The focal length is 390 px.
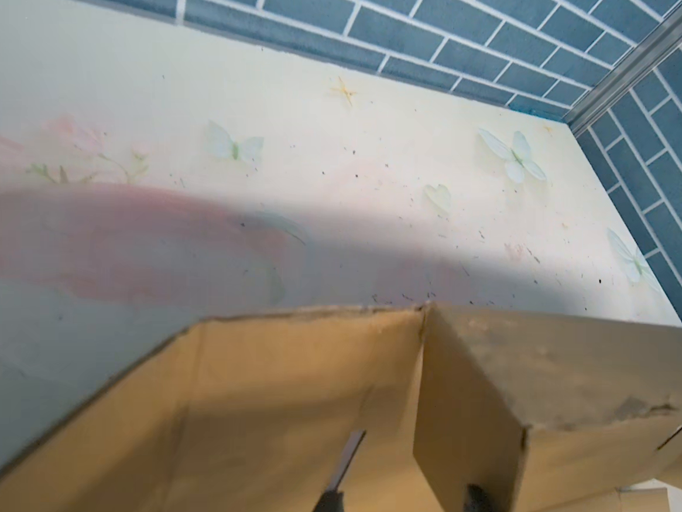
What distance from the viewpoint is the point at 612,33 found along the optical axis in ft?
1.788

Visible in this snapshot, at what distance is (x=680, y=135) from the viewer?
1.828ft

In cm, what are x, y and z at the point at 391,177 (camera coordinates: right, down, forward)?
(5.1, -6.8, 37.9)

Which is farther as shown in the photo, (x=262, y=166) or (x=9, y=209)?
(x=262, y=166)

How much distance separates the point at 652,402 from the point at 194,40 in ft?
1.264

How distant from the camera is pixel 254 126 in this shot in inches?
13.28

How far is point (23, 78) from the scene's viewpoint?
279 mm

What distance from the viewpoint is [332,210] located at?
1.080 ft

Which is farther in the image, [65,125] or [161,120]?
[161,120]

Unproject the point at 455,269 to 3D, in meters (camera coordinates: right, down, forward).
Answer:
(0.108, 0.014, 0.356)

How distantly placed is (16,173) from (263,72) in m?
0.196

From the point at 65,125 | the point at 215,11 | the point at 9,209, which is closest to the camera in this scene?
the point at 9,209

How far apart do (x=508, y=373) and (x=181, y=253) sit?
22.3 cm

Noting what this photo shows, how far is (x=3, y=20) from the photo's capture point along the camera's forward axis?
11.49 inches

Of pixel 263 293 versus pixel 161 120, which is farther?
pixel 161 120

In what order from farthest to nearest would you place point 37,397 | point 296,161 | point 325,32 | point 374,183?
point 325,32 > point 374,183 > point 296,161 > point 37,397

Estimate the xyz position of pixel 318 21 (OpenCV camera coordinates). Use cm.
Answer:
(-1.9, -22.2, 42.1)

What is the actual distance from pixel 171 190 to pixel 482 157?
1.144 feet

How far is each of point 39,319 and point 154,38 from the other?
22.0 cm

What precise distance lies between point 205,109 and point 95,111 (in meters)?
0.069

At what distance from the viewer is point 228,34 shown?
41.0cm

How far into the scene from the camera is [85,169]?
265 millimetres

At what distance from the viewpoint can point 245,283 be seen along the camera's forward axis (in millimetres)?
269
